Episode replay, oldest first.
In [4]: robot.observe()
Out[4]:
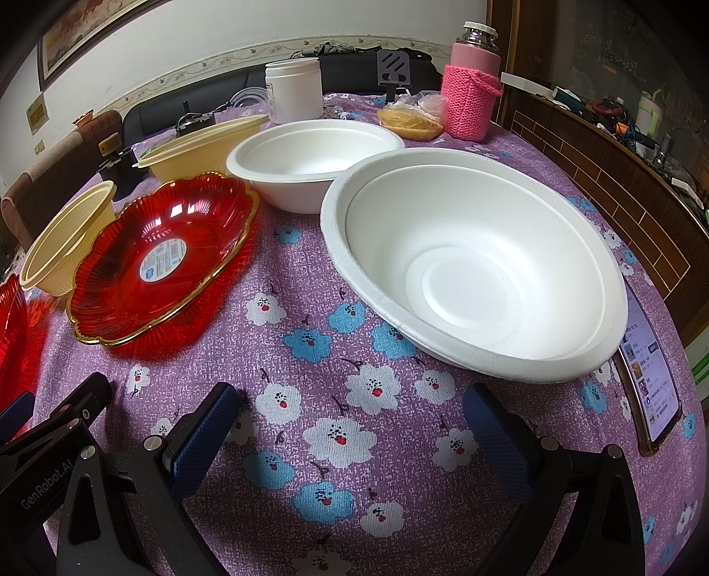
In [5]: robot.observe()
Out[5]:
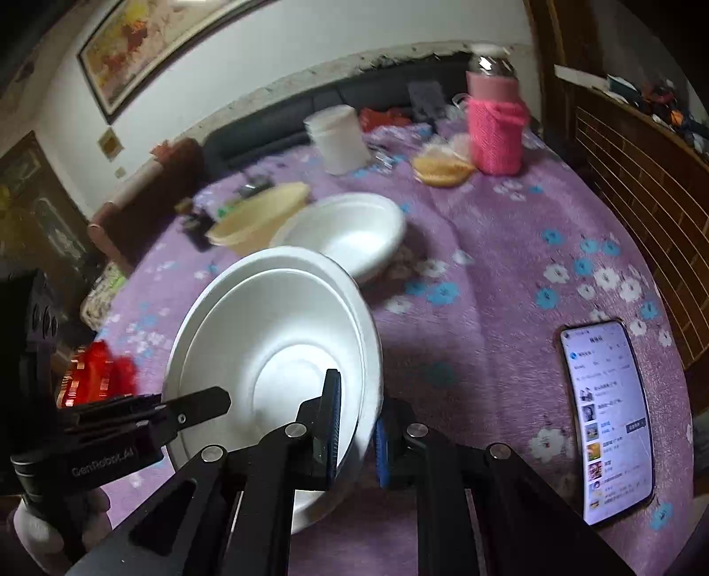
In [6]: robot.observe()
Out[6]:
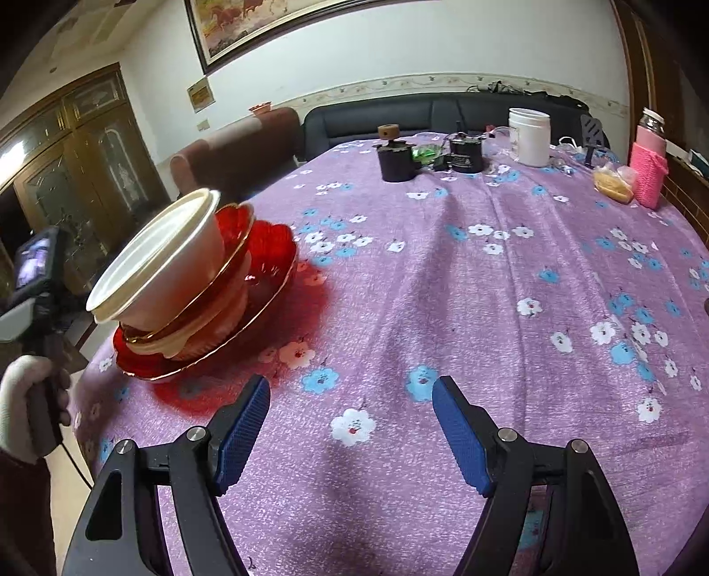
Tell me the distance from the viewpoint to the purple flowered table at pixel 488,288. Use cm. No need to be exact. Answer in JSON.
{"value_cm": 20}
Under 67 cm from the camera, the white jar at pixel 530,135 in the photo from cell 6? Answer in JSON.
{"value": true}
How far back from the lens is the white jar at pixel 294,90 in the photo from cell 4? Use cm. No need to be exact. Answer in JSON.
{"value_cm": 29}
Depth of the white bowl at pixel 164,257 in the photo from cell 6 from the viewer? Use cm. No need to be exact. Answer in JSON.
{"value_cm": 13}
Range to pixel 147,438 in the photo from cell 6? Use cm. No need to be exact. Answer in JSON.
{"value_cm": 15}
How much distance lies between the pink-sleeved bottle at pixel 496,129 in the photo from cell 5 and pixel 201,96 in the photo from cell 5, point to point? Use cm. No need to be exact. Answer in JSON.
{"value_cm": 190}
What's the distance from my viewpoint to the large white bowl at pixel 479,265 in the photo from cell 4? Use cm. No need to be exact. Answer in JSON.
{"value_cm": 15}
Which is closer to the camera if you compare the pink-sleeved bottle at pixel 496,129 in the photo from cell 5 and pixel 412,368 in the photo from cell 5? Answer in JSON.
{"value": "pixel 412,368 in the photo from cell 5"}
